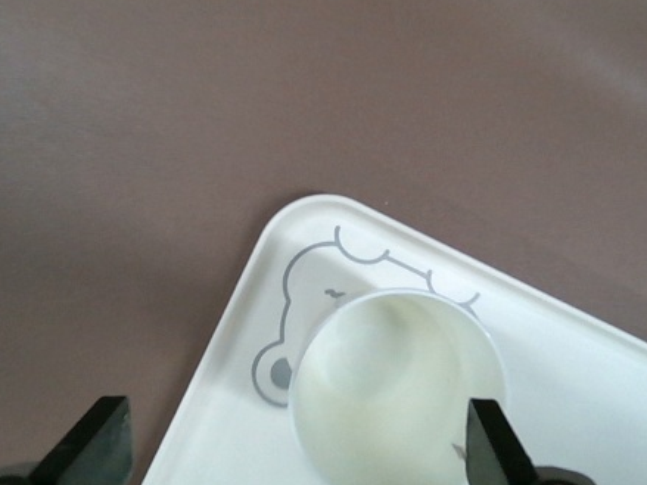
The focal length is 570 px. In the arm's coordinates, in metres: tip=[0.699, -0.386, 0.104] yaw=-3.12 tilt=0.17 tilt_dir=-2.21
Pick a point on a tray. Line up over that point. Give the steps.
Tray: pixel (603, 406)
Going straight down, the gripper lands at: (290, 358)
Offset right in the picture ≈ 0.154 m
Offset up in the picture ≈ -0.030 m
Picture right, in the arm's axes = (cos(yaw), sin(yaw)) = (cos(-3.12), sin(-3.12)) = (-1.000, -0.022)
Picture up, in the arm's axes = (-sin(yaw), cos(yaw)) = (0.022, -1.000)
Move = offset right · picture right + offset up · picture up = 0.154 · (-1.000, -0.022) + (-0.030) · (0.022, -1.000) = (-0.155, 0.027) m
New position = tip + move = (0.699, -0.386) + (-0.155, 0.027) = (0.544, -0.359) m
Distance to move = √((-0.155)² + 0.027²) = 0.157 m
Already lined up (within 0.02 m)? 0.157 ≥ 0.02, so no
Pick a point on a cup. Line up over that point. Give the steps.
Cup: pixel (391, 370)
Going straight down, the gripper lands at: (290, 358)
Offset right in the picture ≈ 0.048 m
Offset up in the picture ≈ -0.007 m
Picture right, in the arm's axes = (cos(yaw), sin(yaw)) = (cos(-3.12), sin(-3.12)) = (-1.000, -0.022)
Picture up, in the arm's axes = (-sin(yaw), cos(yaw)) = (0.022, -1.000)
Move = offset right · picture right + offset up · picture up = 0.048 · (-1.000, -0.022) + (-0.007) · (0.022, -1.000) = (-0.048, 0.006) m
New position = tip + move = (0.699, -0.386) + (-0.048, 0.006) = (0.651, -0.380) m
Distance to move = √((-0.048)² + 0.006²) = 0.048 m
Already lined up (within 0.02 m)? 0.048 ≥ 0.02, so no
